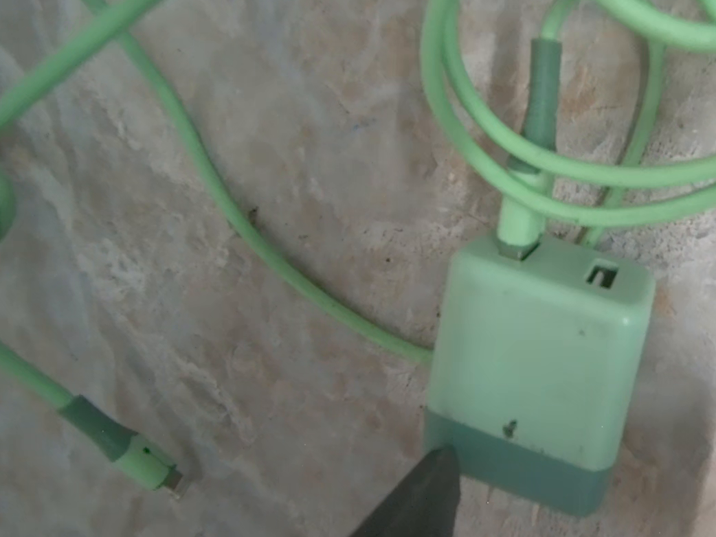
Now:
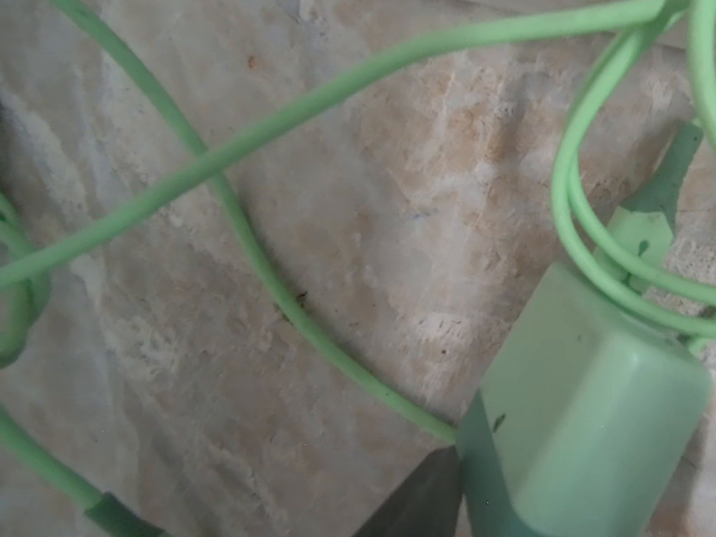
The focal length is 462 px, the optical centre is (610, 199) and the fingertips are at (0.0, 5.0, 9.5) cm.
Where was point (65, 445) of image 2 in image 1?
[49, 363]
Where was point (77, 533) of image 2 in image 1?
[66, 446]
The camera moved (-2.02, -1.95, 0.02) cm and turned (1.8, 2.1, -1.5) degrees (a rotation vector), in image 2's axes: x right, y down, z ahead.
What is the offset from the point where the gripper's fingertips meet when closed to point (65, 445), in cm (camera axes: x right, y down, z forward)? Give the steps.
Match in image 1: (49, 363)
Lens distortion: small
With the camera's turn undone = (49, 363) rotated by (-1.8, -2.1, 1.5) degrees = (-7, 372)
Shift in y = 372 - 445 = -73 px
Pixels from centre = 372 - 199 = 173 px
Depth = (focal length · move down - pixels from centre · move ahead) / shift = (462 · (-1.95) - 173 · 0.02) / (-73) = (-900.9 - 3.46) / (-73) = -904.36 / (-73) = 12.4 cm
Right of the camera ≈ -14.7 cm
Down from the camera ≈ 6.2 cm
Offset = (right, down, depth) - fingertips = (-14.7, 6.2, 12.4) - (0.0, 5.0, 9.5) = (-14.7, 1.2, 2.9) cm
Between the fingers? no
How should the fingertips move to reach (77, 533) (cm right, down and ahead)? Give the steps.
Match in image 1: (66, 446)
Lens distortion: small
With the camera's turn undone = (66, 446) rotated by (-1.8, -2.1, 1.5) degrees = (6, 462)
Shift in x = 6 - 77 = -71 px
Pixels from centre = 6 - 610 = -604 px
Depth = (focal length · move right - pixels from centre · move ahead) / shift = (462 · (-2.02) - (-604) · 0.02) / (-71) = (-933.24 - (-12.08)) / (-71) = -921.16 / (-71) = 13.0 cm
Right of the camera ≈ -15.1 cm
Down from the camera ≈ 8.9 cm
Offset = (right, down, depth) - fingertips = (-15.1, 8.9, 13.0) - (0.0, 5.0, 9.5) = (-15.1, 3.9, 3.5) cm
Between the fingers? no
